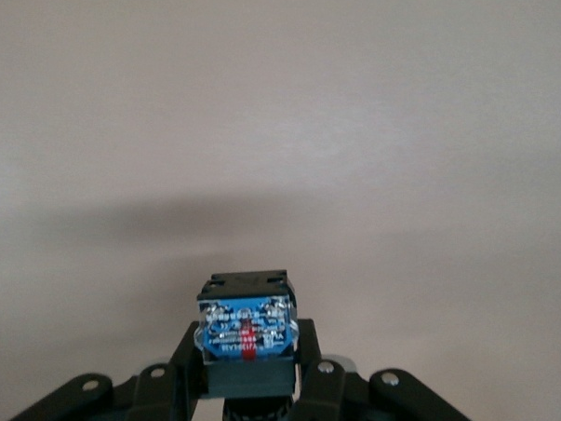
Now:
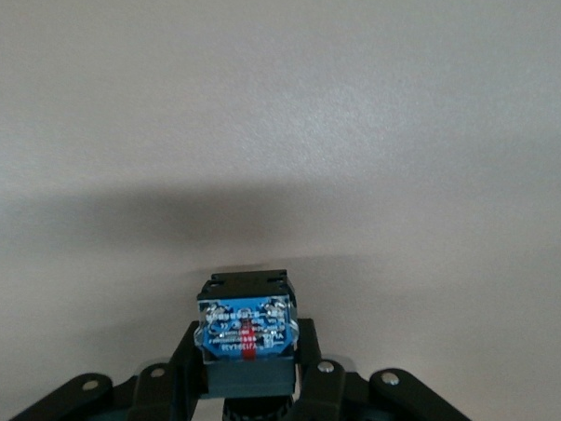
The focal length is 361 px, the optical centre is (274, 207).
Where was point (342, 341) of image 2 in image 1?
[364, 346]
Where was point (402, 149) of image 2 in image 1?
[403, 221]
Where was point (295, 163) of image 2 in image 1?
[335, 230]
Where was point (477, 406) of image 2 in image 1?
[454, 391]
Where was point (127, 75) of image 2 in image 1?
[230, 176]
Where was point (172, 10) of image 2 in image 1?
[259, 136]
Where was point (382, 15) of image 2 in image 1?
[391, 138]
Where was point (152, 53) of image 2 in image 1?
[246, 162]
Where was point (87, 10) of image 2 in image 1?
[207, 136]
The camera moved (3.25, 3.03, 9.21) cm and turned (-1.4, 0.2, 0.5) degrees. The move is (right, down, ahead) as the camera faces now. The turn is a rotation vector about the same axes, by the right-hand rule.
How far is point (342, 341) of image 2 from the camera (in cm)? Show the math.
In image 1: (364, 346)
Lens distortion: small
Corrected for the turn = (364, 346) rotated by (1.4, -0.2, -0.5) degrees = (363, 335)
Disparity in x = 363 − 342 = 21 px
Pixels from centre = 363 − 274 = 89 px
Depth = (focal length × move right − pixels from centre × move ahead) ÷ disparity = (361 × 3.25 − 89 × 9.21) ÷ 21 = (1173.25 − 819.69) ÷ 21 = 353.56 ÷ 21 = 16.8 cm
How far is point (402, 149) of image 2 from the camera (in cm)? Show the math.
In image 1: (403, 221)
Lens distortion: small
Corrected for the turn = (403, 221) rotated by (1.4, -0.2, -0.5) degrees = (402, 211)
Disparity in y = 211 − 149 = 62 px
Pixels from centre = 211 − 207 = 4 px
Depth = (focal length × move down − pixels from centre × move ahead) ÷ disparity = (361 × 3.03 − 4 × 9.21) ÷ 62 = (1093.83 − 36.84) ÷ 62 = 1056.99 ÷ 62 = 17.0 cm
